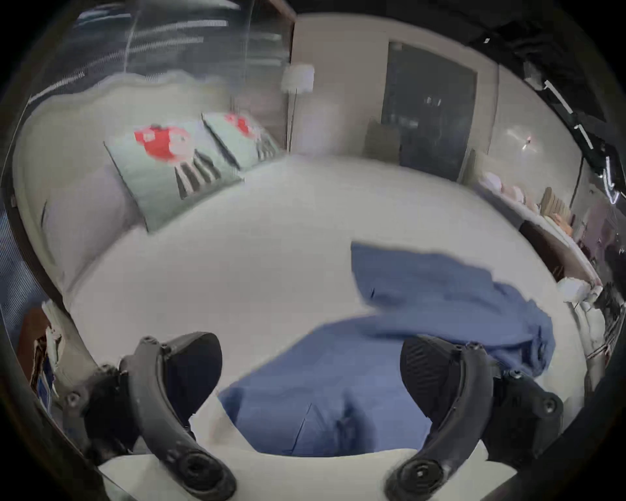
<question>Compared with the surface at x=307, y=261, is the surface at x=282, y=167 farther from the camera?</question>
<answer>yes</answer>
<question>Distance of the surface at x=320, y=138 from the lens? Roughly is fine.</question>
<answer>2415 mm</answer>
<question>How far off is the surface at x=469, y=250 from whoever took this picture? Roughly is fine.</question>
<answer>409 mm</answer>
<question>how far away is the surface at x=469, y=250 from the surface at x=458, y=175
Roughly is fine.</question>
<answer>2952 mm</answer>
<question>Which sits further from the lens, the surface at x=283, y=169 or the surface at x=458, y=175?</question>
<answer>the surface at x=458, y=175</answer>
